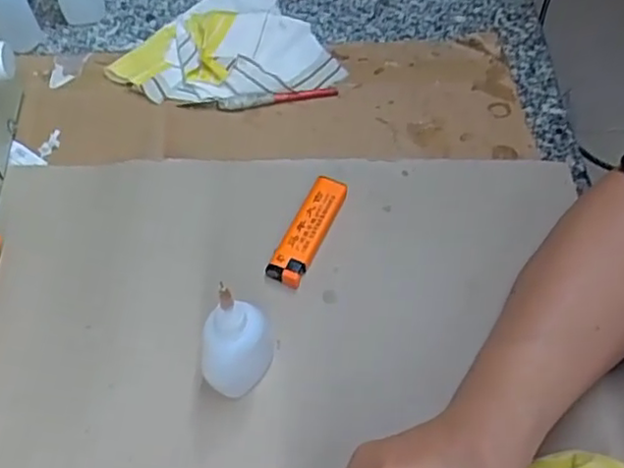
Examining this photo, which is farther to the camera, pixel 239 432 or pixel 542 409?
pixel 239 432

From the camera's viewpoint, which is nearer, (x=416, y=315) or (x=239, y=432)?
(x=239, y=432)

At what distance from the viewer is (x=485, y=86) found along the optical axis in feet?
1.70

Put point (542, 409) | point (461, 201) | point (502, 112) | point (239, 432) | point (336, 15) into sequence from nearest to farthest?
point (542, 409) → point (239, 432) → point (461, 201) → point (502, 112) → point (336, 15)

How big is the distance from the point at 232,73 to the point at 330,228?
155mm

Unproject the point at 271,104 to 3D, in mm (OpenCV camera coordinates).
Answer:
(-30, -98, 494)

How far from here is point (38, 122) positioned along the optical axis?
47.6 centimetres

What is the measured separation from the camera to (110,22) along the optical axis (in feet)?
1.80

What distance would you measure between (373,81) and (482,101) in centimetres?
8.5

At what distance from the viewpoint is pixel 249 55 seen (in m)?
0.50

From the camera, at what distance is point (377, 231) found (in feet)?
1.44

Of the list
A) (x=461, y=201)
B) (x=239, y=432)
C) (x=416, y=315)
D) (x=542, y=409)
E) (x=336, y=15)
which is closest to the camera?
(x=542, y=409)

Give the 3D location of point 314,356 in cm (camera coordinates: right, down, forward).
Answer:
(0.2, 7.3, 39.2)

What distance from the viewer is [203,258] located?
1.385 ft

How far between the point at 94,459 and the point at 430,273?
0.762 feet

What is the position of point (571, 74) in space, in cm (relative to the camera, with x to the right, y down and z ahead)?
(72.5, -44.6, 183.6)

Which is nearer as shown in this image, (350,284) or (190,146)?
(350,284)

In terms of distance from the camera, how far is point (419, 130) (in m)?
0.49

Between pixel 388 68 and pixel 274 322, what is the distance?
0.786 feet

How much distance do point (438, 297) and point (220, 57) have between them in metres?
0.24

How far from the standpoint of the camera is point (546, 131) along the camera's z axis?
1.641 ft

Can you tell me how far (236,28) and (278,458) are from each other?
323mm

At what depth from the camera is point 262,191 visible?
0.45 meters
